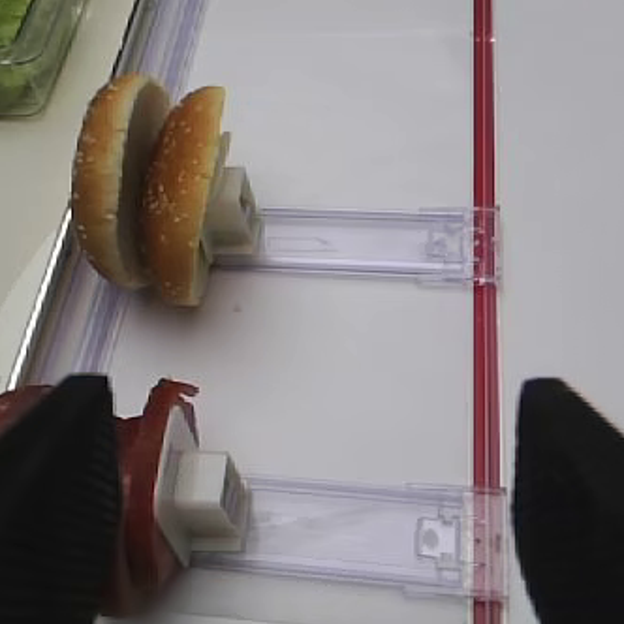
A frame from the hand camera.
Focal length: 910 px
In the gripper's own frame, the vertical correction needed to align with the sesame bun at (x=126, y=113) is 2.6 centimeters down.
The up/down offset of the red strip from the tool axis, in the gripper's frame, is 17.6 centimeters down.
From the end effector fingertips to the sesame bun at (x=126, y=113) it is 24.8 centimeters.
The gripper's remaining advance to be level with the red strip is 14.3 centimeters.
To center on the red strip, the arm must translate right.
